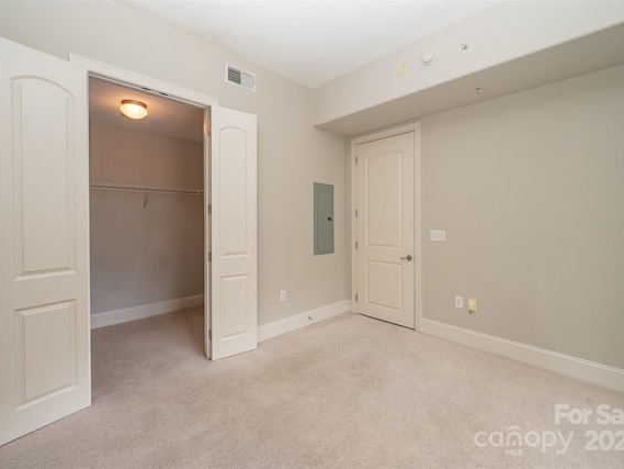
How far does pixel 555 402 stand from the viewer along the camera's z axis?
200 centimetres

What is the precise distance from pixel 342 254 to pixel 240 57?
8.73ft

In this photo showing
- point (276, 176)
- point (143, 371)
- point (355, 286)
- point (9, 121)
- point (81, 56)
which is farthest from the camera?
point (355, 286)

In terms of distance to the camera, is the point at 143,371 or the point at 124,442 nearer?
the point at 124,442

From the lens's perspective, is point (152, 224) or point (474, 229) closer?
point (474, 229)

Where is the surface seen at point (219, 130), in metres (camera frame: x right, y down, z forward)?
(-0.85, -0.97, 2.65)

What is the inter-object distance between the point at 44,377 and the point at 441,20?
3.87m

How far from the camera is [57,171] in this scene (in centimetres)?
183

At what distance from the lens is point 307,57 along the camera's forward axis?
2.91 meters

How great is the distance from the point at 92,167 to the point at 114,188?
0.34m

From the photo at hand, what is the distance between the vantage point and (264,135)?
314 centimetres

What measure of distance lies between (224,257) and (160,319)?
2044 mm

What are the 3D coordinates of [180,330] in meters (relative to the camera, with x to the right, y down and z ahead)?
(-1.62, 1.18, 3.53)

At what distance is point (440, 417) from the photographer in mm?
1842

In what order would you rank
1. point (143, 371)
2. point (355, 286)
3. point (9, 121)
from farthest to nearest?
1. point (355, 286)
2. point (143, 371)
3. point (9, 121)

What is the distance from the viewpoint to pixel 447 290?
3.11m

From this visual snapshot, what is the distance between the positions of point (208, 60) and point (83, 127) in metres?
1.30

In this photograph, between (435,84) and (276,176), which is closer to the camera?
(435,84)

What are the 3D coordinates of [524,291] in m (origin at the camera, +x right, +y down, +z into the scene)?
(1.99, 0.53, 2.61)

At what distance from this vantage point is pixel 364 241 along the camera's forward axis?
3.93m

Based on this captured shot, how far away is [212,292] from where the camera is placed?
2.65 meters

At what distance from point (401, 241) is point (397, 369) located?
5.10ft

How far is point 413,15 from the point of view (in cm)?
228
